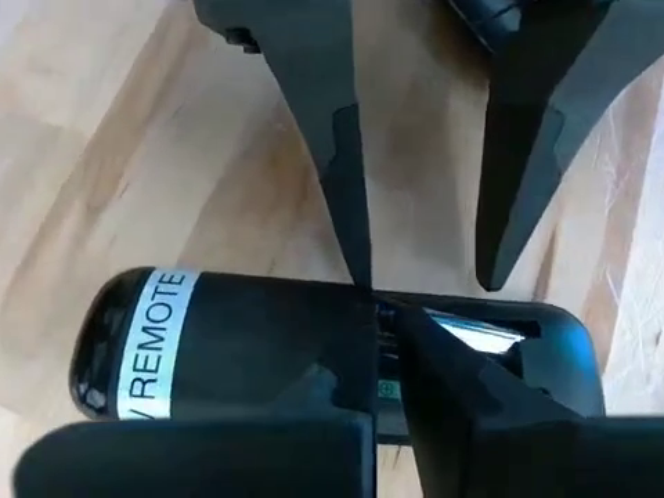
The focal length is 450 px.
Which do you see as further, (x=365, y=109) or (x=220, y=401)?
(x=365, y=109)

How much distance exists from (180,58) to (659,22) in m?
0.13

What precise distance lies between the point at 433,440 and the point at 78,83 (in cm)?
15.1

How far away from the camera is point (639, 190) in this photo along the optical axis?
0.472ft

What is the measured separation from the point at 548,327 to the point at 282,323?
0.07 metres

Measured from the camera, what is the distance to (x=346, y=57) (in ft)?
0.30

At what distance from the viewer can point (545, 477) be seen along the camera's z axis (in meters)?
0.04

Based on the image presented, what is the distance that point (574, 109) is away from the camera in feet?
0.33

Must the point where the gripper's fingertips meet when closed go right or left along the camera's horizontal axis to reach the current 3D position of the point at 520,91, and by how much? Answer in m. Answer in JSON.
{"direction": "right", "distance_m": 0.032}

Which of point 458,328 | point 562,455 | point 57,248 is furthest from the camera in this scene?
point 57,248

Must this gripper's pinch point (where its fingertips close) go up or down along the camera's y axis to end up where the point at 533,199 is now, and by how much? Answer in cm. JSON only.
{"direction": "up", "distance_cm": 3.1}

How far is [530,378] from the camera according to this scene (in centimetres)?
10.8

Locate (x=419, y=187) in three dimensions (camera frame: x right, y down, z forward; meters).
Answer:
(0.028, -0.020, 0.143)

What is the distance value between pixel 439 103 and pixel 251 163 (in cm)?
6.6

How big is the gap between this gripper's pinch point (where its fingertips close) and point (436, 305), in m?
0.01

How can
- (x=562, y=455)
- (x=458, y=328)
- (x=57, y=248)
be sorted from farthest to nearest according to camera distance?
(x=57, y=248)
(x=458, y=328)
(x=562, y=455)

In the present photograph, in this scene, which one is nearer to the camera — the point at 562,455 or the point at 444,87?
the point at 562,455

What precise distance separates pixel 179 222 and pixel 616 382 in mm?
140

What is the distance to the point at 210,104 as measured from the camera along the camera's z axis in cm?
14.8

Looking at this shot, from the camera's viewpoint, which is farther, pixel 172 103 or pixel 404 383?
pixel 172 103

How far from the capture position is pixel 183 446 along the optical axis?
0.119 ft

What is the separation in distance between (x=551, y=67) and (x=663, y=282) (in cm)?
8.4

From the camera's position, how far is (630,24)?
0.09 m

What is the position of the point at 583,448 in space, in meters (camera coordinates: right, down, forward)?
(0.020, 0.016, 0.035)

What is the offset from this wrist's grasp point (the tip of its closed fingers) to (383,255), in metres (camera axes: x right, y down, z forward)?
(0.000, -0.017, 0.029)

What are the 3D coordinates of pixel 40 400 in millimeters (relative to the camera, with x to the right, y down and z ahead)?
(-79, 41, 126)

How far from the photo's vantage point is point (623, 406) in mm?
128
